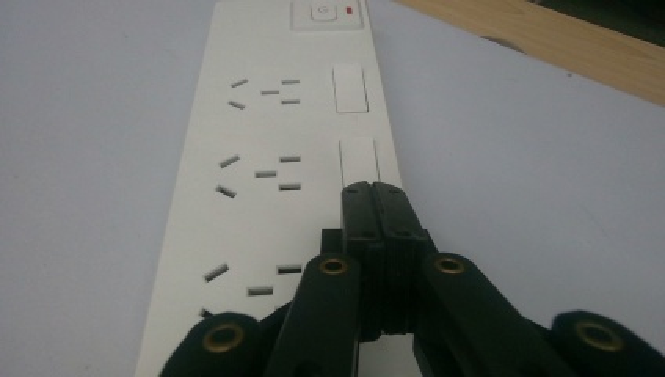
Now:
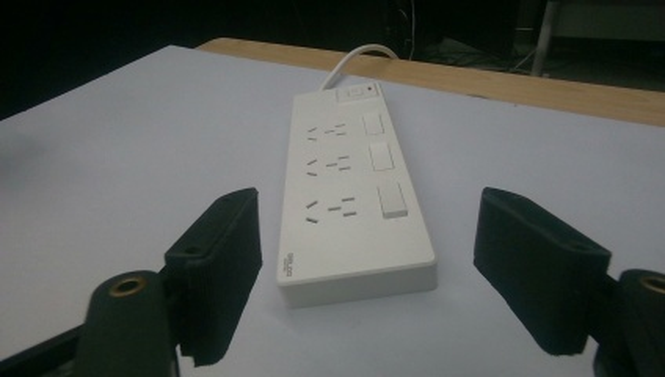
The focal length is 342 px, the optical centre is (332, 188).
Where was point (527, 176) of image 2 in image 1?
[587, 220]
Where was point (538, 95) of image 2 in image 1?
[590, 54]
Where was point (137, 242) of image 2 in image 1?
out of view
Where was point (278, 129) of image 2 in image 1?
[189, 59]
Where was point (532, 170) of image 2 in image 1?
[593, 207]
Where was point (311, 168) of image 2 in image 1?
[226, 177]
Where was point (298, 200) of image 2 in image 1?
[191, 259]
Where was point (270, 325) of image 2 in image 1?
out of view
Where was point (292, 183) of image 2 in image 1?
[185, 208]
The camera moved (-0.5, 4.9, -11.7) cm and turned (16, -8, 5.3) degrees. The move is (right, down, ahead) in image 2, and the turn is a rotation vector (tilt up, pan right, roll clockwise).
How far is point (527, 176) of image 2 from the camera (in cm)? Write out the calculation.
Same point in image 1: (587, 220)
Lens distortion: small
Corrected for the turn = (587, 220) rotated by (-16, 8, -5.3) degrees = (698, 301)
Disparity in x = 698 - 527 = 171 px
Pixels from centre = 698 - 332 = 366 px
Depth = (focal length * move right - pixels from centre * move ahead) / disparity = (342 * (-0.5) - 366 * (-11.7)) / 171 = (-171 - (-4282.2)) / 171 = 4111.2 / 171 = 24.0 cm
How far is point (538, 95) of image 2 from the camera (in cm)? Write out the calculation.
Same point in image 1: (590, 54)
Lens distortion: small
Corrected for the turn = (590, 54) rotated by (-16, 8, -5.3) degrees = (638, 121)
Disparity in x = 638 - 538 = 100 px
Pixels from centre = 638 - 332 = 306 px
Depth = (focal length * move right - pixels from centre * move ahead) / disparity = (342 * (-0.5) - 306 * (-11.7)) / 100 = (-171 - (-3580.2)) / 100 = 3409.2 / 100 = 34.1 cm
